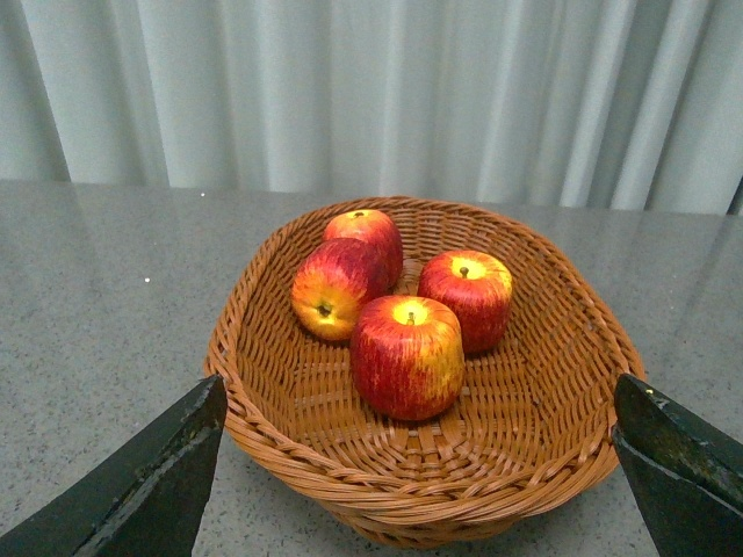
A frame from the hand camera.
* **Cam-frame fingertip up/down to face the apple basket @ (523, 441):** down
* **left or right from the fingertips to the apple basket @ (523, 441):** right
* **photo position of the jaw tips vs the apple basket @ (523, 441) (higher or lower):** higher
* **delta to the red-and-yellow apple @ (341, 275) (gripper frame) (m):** left 0.028, then down 0.079, then forward 0.193
